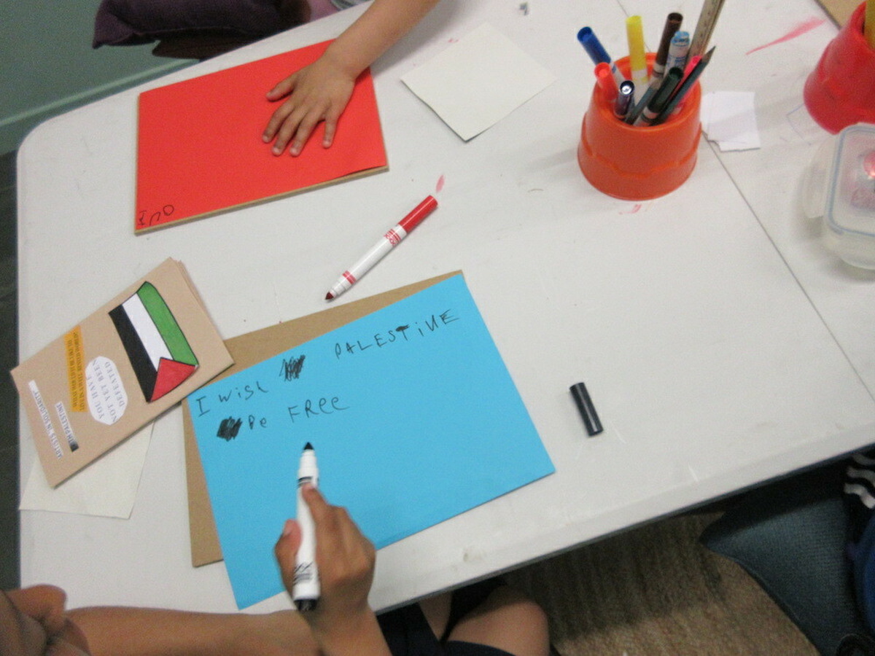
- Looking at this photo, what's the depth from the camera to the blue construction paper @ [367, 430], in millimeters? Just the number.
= 673
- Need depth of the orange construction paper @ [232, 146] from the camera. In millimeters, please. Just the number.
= 825
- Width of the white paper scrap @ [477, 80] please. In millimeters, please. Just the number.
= 106
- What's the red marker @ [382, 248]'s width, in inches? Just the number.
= 0.6
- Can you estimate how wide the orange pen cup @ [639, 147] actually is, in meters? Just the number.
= 0.116
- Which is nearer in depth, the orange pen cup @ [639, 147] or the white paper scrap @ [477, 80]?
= orange pen cup
